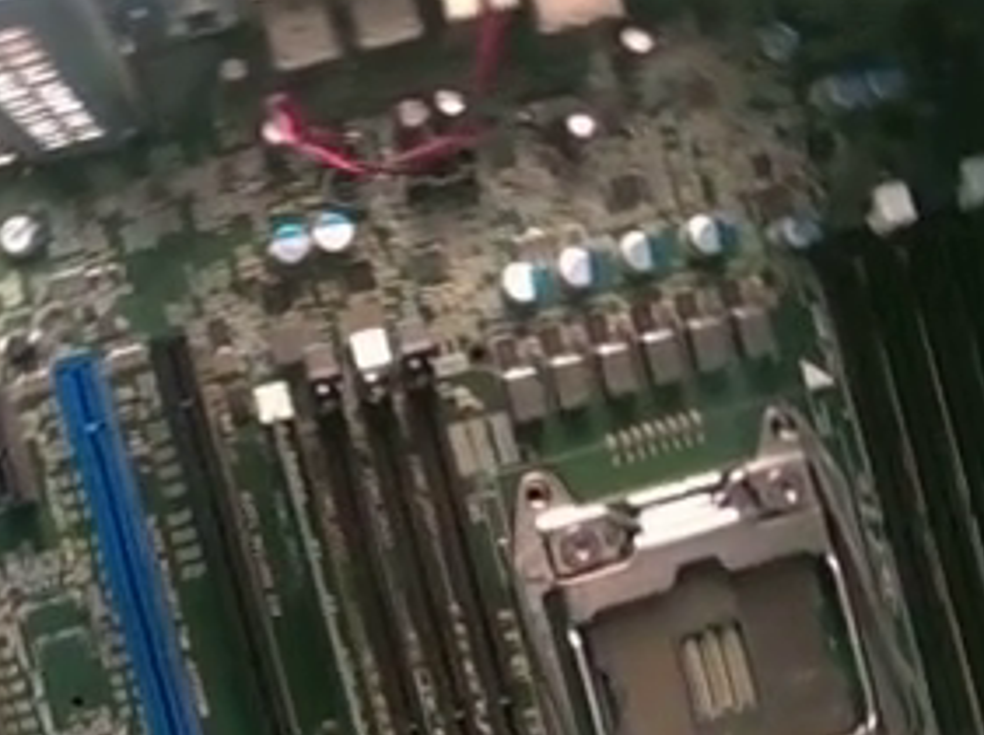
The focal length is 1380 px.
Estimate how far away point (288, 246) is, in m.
0.292
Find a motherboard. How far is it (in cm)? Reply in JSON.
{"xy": [173, 551], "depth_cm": 30.0}
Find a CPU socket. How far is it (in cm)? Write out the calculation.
Location: (723, 715)
Edge pixels: (546, 710), (866, 619)
Apparent size = √((866 - 546)² + (710 - 619)²) = 333 px
Real size ≈ 7.3 cm
Distance = focal length × real size / apparent size = 1380 × 7.3 / 333 = 30.3 cm
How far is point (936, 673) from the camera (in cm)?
30.3
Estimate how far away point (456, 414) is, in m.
0.303
